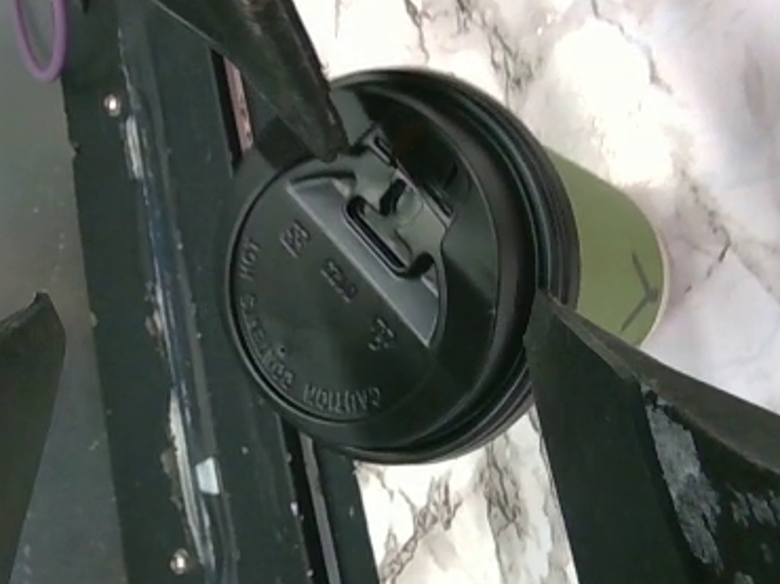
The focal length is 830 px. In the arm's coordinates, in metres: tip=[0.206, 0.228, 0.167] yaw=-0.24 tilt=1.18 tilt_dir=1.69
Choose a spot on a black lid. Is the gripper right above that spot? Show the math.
Black lid: at (388, 266)
Going straight down, the gripper lands at: (387, 330)
Error right in the picture ≈ 0.001 m
Error up in the picture ≈ 0.013 m
Picture right, in the arm's axes = (cos(yaw), sin(yaw)) = (cos(-0.24), sin(-0.24)) = (0.971, -0.238)
Picture up, in the arm's axes = (-sin(yaw), cos(yaw)) = (0.238, 0.971)
Move = error right × picture right + error up × picture up = 0.001 × (0.971, -0.238) + 0.013 × (0.238, 0.971) = (0.004, 0.012) m
Target = tip + move = (0.206, 0.228) + (0.004, 0.012) = (0.210, 0.240) m
Distance to move = √(0.004² + 0.012²) = 0.013 m
Lined up (within 0.02 m)? 0.013 < 0.02, so yes
